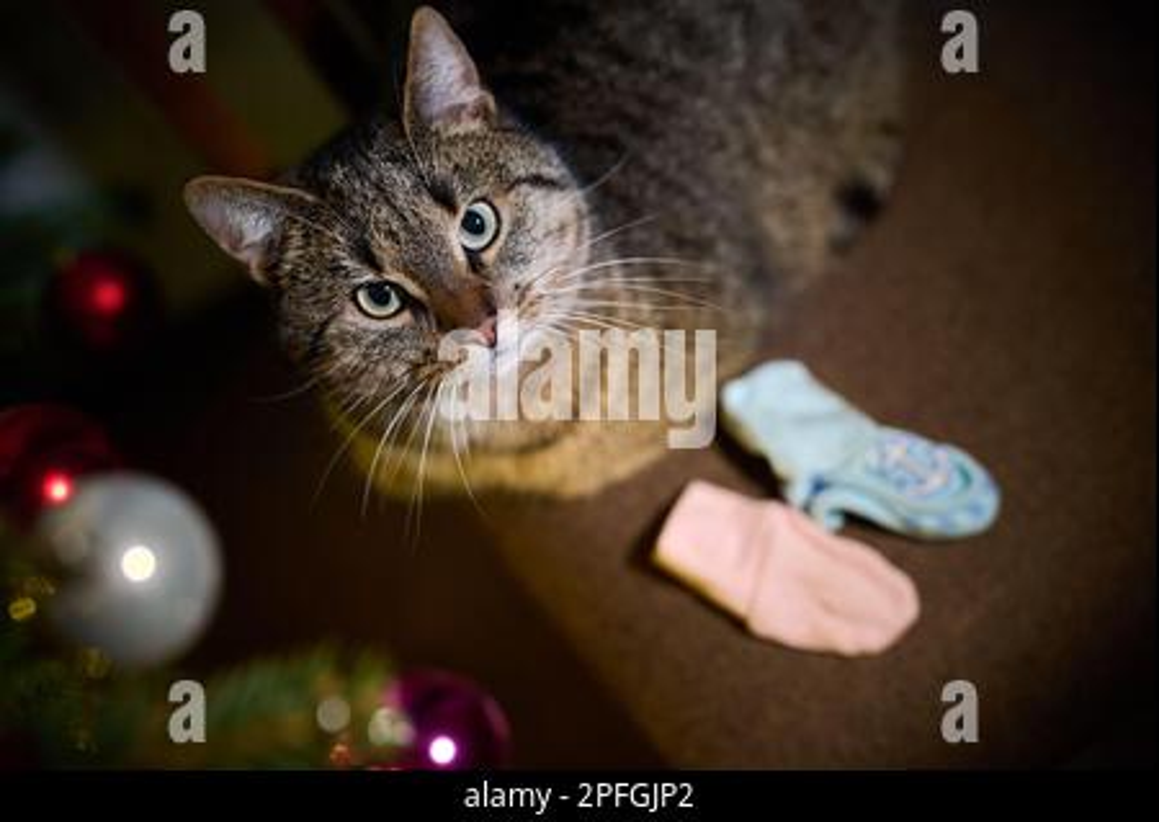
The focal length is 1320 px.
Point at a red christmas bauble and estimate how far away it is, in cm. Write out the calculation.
Location: (104, 300)
Opposite edges: (50, 289), (158, 310)
Span in the image = sqrt((158 - 50)^2 + (310 - 289)^2) = 110 px
True span ≈ 4.2 cm
Distance = focal length * true span / span in the image = 1320 * 4.2 / 110 = 50.4 cm
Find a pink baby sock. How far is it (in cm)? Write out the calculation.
Location: (786, 573)
Opposite edges: (668, 521), (907, 627)
Span in the image = sqrt((907 - 668)^2 + (627 - 521)^2) = 261 px
True span ≈ 8.6 cm
Distance = focal length * true span / span in the image = 1320 * 8.6 / 261 = 43.5 cm
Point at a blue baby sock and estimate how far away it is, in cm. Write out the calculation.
Location: (856, 459)
Opposite edges: (722, 395), (992, 521)
Span in the image = sqrt((992 - 722)^2 + (521 - 395)^2) = 298 px
True span ≈ 9.9 cm
Distance = focal length * true span / span in the image = 1320 * 9.9 / 298 = 43.9 cm
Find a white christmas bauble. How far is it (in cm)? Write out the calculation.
Location: (132, 568)
Opposite edges: (94, 475), (168, 658)
Span in the image = sqrt((168 - 94)^2 + (658 - 475)^2) = 197 px
True span ≈ 6.2 cm
Distance = focal length * true span / span in the image = 1320 * 6.2 / 197 = 41.5 cm
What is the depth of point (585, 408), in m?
0.431
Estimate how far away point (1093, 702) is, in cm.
41.2
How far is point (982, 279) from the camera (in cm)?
46.5
